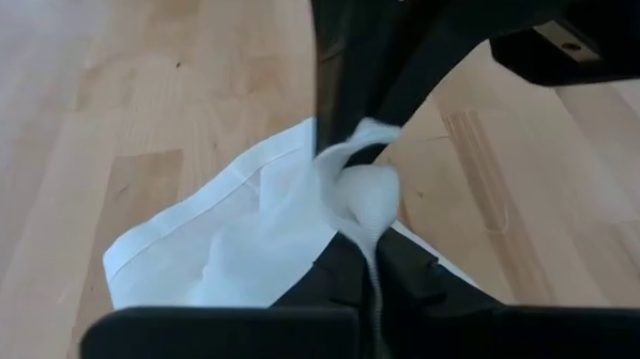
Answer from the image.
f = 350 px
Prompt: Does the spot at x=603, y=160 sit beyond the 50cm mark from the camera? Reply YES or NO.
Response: NO

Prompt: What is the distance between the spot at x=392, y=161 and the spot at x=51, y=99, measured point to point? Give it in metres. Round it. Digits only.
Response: 0.27

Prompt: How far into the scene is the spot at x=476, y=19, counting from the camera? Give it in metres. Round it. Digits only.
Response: 0.10

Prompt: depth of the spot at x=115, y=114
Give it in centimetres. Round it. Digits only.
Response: 27

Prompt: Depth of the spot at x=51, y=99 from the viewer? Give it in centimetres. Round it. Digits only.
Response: 28

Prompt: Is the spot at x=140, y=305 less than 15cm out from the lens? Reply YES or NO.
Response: NO

